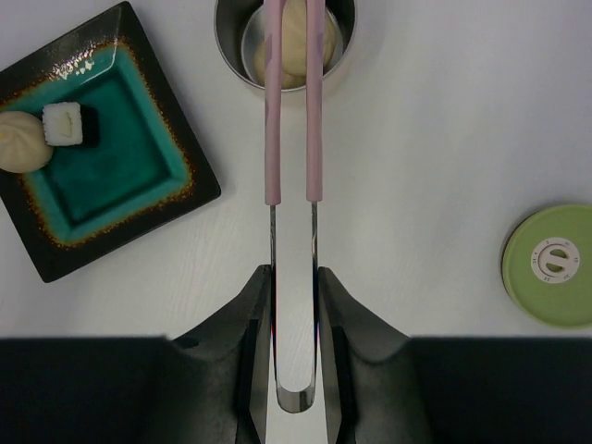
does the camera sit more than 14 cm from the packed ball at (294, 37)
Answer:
yes
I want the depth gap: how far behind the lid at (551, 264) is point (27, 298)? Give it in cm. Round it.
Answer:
6 cm
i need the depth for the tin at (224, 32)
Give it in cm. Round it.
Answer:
30 cm
